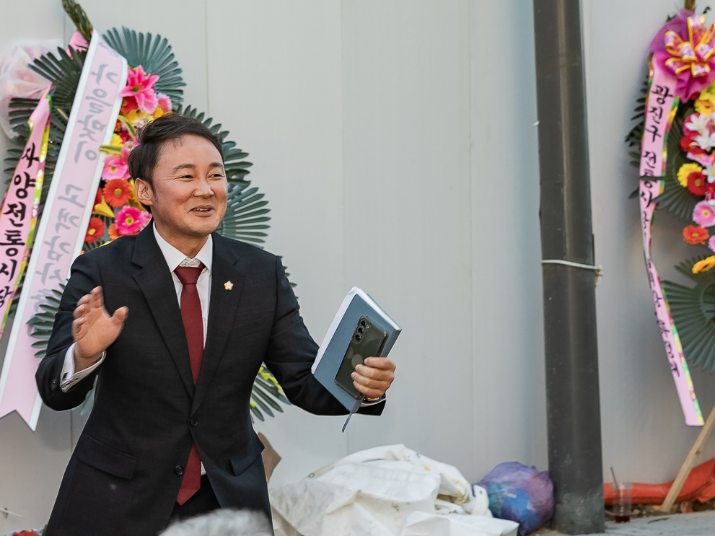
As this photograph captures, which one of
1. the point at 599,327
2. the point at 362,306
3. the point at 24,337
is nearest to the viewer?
the point at 362,306

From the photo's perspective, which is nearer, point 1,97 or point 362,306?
point 362,306

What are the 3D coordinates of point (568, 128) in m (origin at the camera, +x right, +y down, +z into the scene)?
(1.02, -0.67, 9.11)

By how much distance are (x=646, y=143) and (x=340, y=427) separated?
83.9 inches

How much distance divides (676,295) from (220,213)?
220 inches

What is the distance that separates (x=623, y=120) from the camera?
388 inches

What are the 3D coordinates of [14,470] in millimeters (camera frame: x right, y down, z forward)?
(-1504, 891, 8077)

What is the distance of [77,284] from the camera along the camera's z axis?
181 inches

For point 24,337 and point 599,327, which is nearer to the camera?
point 24,337

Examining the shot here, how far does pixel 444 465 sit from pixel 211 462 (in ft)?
14.1

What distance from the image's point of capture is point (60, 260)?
7.71 meters

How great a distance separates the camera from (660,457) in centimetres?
1005

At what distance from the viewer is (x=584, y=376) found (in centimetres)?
916

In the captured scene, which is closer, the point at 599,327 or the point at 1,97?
the point at 1,97

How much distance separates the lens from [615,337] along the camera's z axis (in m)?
9.88

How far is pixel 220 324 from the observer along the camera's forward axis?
181 inches

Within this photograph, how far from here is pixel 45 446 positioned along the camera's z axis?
8.14m

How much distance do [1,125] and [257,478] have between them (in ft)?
12.4

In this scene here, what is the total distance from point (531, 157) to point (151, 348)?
17.5 feet

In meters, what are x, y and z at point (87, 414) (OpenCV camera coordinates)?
(-1.18, 0.64, 8.08)

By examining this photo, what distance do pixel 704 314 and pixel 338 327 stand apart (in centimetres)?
546

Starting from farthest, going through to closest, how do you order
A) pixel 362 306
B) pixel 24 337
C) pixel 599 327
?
pixel 599 327 > pixel 24 337 > pixel 362 306

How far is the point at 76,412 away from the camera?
795 cm
